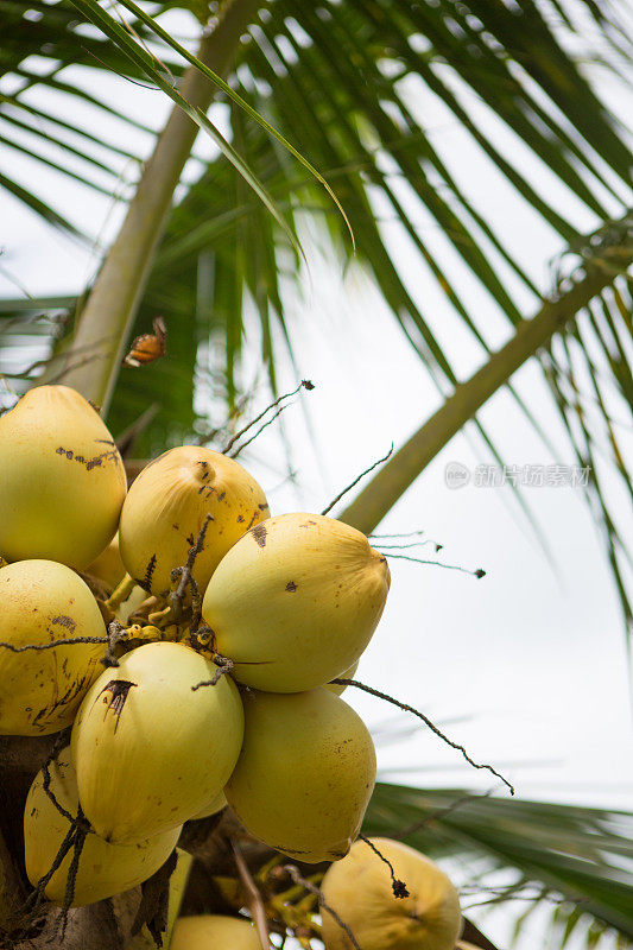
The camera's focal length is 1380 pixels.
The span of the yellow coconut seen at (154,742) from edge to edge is 0.16 meters.
